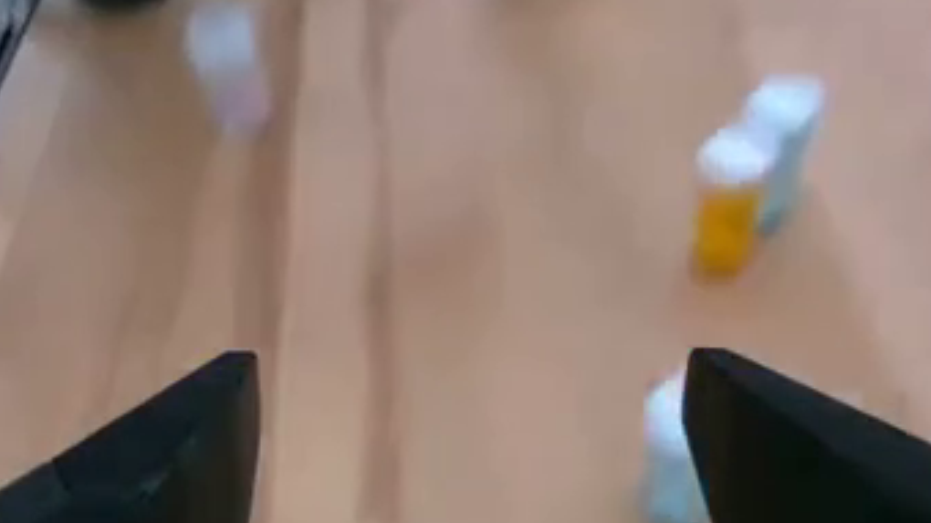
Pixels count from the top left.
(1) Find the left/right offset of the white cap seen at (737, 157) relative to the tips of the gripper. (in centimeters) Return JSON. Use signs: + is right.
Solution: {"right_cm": 11.7}
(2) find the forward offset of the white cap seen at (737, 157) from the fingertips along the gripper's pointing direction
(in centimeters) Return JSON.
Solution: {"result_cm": 21.6}
